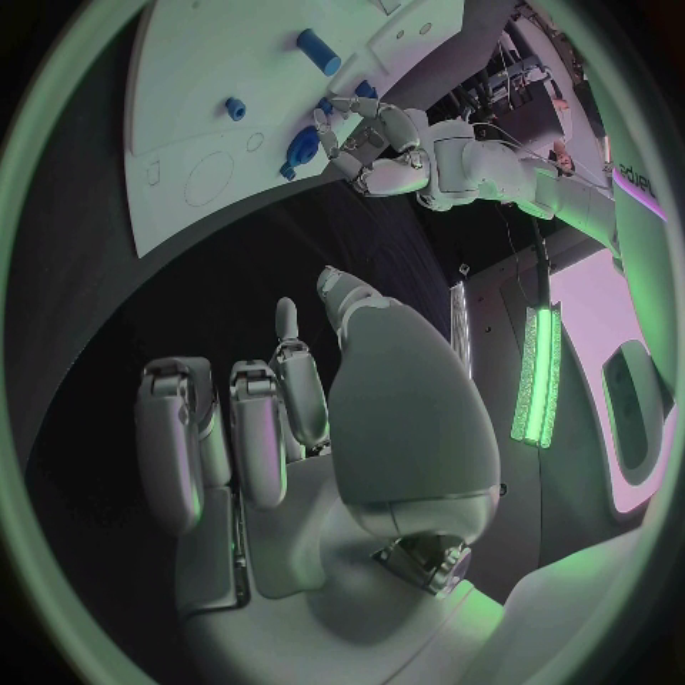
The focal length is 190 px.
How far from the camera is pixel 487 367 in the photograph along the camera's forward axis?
1824mm

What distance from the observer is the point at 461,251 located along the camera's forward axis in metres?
2.644

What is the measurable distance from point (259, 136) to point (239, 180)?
5.8 cm

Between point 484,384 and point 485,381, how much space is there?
0.032 meters

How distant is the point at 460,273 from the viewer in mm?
2830

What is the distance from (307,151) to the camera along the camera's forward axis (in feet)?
0.769

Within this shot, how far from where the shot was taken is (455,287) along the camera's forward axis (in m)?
2.972

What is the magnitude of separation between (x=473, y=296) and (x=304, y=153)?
321.5cm

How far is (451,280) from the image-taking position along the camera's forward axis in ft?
9.664

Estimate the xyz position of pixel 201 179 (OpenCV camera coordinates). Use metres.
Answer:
(-0.143, -0.138, 0.145)

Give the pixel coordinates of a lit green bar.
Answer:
(538, 374)

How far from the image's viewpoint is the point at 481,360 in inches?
76.12

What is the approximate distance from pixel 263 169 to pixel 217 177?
0.078 metres

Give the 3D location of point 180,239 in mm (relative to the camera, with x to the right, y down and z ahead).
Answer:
(-209, -110, 191)

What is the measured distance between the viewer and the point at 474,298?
98.43 inches
